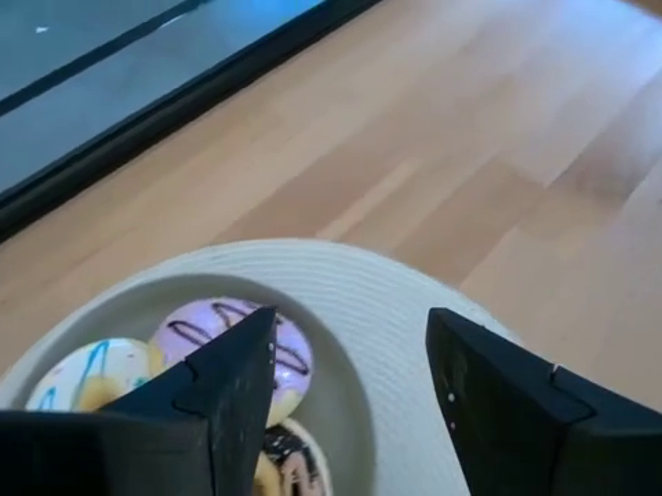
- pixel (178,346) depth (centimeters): 20.4
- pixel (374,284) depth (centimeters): 29.6
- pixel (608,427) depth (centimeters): 5.7
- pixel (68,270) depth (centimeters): 27.7
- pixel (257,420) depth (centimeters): 8.0
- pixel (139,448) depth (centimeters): 3.6
